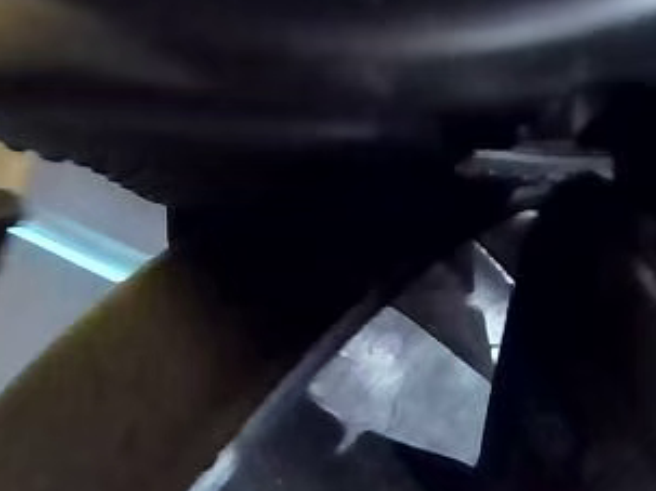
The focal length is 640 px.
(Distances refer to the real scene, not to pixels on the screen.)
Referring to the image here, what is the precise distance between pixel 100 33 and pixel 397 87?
0.072 ft

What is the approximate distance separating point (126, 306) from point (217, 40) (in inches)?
1.36

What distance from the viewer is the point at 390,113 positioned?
0.06m

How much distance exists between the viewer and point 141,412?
62 mm

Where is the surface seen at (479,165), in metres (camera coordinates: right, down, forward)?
(0.014, -0.007, 0.063)

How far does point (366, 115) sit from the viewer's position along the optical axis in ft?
0.18

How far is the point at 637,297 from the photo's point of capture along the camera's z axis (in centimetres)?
4.9

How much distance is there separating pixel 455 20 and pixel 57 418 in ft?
0.17

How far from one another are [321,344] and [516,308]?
0.071ft

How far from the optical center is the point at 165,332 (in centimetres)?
6.8

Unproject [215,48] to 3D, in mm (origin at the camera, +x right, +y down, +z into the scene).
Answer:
(-8, -14, 50)

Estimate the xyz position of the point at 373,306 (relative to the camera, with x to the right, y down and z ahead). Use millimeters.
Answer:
(5, 7, 68)

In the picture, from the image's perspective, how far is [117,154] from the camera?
65 millimetres

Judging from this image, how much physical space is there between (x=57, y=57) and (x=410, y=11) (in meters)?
0.03

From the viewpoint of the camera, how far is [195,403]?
6.1 cm

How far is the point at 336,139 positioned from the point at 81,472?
0.04 metres

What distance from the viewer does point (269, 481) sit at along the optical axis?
8.9cm

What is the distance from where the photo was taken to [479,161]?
0.06m
